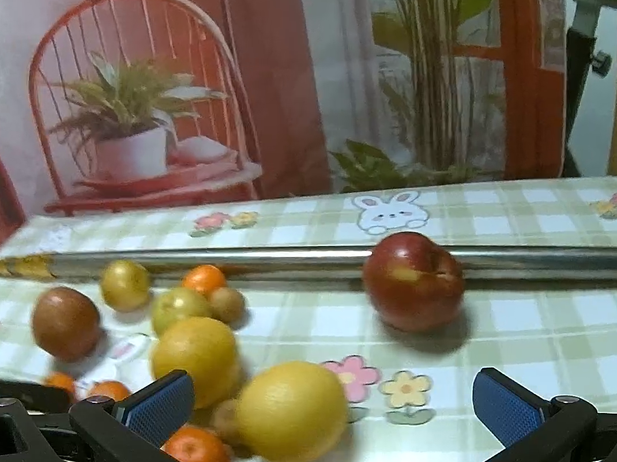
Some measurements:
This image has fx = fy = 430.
Query: Suppose the red apple-like fruit at 412,280 stays put and the yellow lemon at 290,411 gets nudged toward it. Seen from the camera, does the yellow lemon slide right or left?
Result: Right.
Query: Exchanging the yellow lemon with the red apple-like fruit at 412,280, does the yellow lemon travel toward the image's left or right side?
Result: Right.
